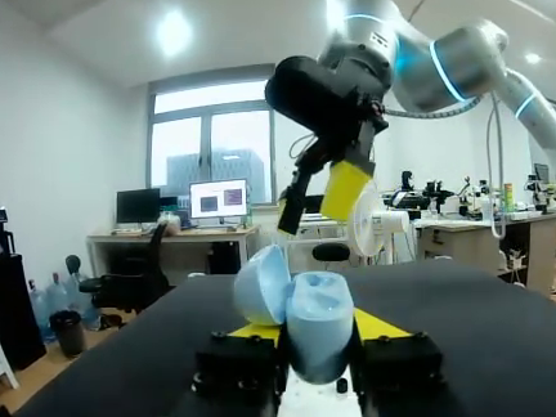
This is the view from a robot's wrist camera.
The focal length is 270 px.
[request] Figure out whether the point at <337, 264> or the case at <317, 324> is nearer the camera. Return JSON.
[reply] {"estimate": "case at <317, 324>"}
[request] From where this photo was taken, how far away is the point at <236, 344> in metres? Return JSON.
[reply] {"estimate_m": 0.08}
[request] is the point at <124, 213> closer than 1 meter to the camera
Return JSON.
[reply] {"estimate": false}
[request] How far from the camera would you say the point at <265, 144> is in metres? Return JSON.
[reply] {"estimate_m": 2.93}
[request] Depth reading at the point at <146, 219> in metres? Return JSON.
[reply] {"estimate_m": 2.46}
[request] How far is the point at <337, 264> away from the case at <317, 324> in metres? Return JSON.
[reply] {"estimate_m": 2.09}
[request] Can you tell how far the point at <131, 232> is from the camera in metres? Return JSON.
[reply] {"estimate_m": 2.26}
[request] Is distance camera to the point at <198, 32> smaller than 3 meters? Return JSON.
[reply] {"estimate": true}
